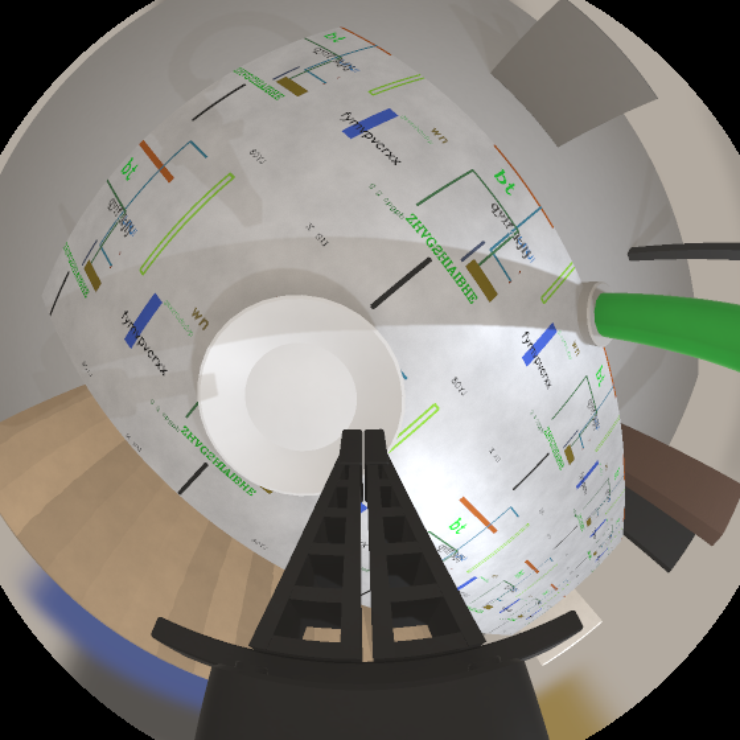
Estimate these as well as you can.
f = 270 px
Can you tell me how I should move the hand, sideways, vertically and forward or back, to get to pixel [242, 263]? 106 mm to the left / 91 mm up / 134 mm forward
Can you tell me how I should move the hand, sideways, vertically and forward or back, to get to pixel [222, 334]? 114 mm to the left / 32 mm up / 103 mm forward
Can you tell me how I should move the hand, sideways, vertically and forward or back, to get to pixel [435, 539]? 95 mm to the right / 250 mm down / 124 mm forward
